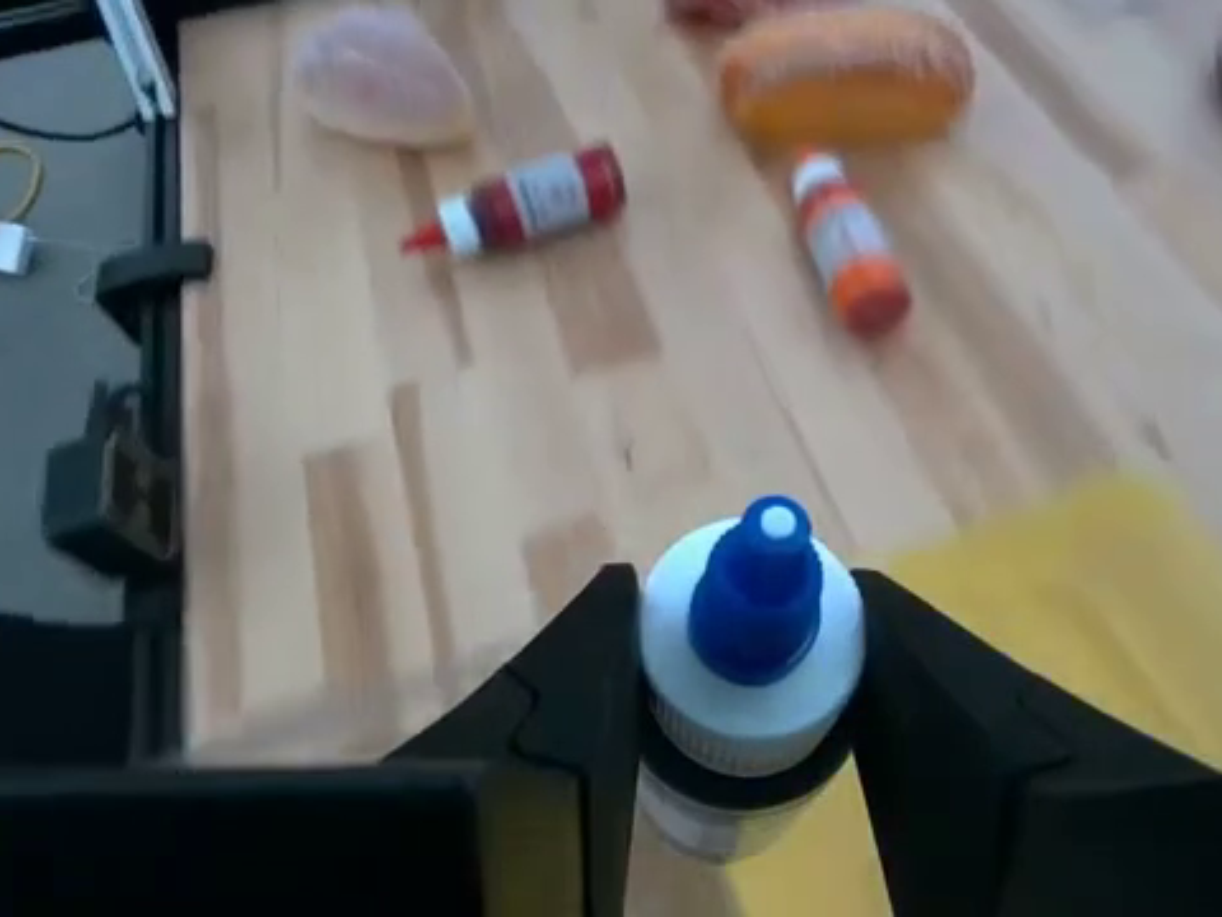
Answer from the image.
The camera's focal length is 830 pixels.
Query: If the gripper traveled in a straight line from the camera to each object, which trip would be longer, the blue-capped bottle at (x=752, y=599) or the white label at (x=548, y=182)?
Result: the white label
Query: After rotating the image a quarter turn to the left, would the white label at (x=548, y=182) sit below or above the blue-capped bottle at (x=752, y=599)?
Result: below
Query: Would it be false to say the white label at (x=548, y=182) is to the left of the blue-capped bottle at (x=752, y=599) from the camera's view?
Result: no
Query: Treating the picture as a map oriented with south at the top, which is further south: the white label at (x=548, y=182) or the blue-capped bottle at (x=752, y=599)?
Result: the white label
